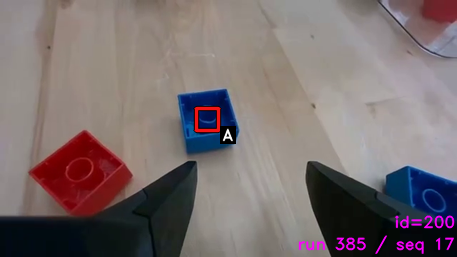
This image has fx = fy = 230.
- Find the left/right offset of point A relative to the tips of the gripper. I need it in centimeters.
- 2.4 centimeters to the left.
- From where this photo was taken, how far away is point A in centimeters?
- Approximately 14.7 centimeters.
